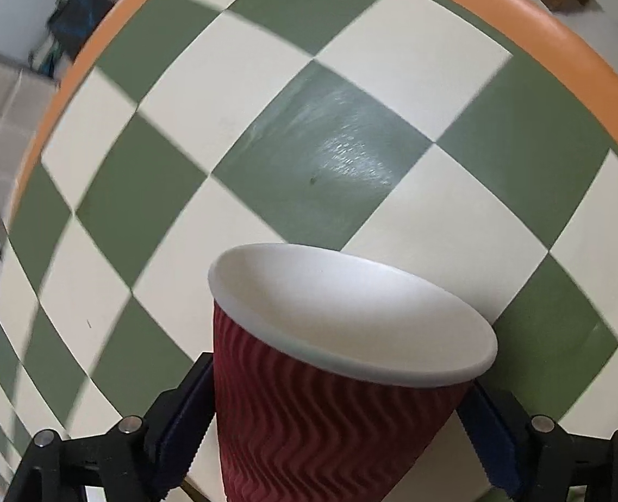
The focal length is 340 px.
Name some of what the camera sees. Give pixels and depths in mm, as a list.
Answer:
- dark red ripple-wall paper cup [326,417]: 64 mm
- checkered tablecloth [309,140]: 143 mm

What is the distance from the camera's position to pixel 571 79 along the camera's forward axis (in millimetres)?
116

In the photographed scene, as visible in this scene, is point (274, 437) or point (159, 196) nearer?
point (274, 437)

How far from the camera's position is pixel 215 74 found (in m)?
0.15

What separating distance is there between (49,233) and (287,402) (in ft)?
0.69

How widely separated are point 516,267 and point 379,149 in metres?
0.08

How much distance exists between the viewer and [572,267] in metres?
0.12

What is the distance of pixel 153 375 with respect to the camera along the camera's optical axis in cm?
15.7

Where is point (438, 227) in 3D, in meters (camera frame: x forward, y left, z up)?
(0.132, -0.054, 0.010)

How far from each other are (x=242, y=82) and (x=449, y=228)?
0.12 metres

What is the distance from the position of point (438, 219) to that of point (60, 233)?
8.68 inches

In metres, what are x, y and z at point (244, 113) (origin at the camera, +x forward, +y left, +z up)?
(0.149, 0.031, 0.066)

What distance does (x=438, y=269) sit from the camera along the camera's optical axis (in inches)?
5.17

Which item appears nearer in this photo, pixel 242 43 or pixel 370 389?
pixel 370 389

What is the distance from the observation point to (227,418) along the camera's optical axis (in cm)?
8.3

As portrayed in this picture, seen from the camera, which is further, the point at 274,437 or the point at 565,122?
the point at 565,122

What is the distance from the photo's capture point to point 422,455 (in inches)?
5.13

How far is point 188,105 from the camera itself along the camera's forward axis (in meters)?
0.15
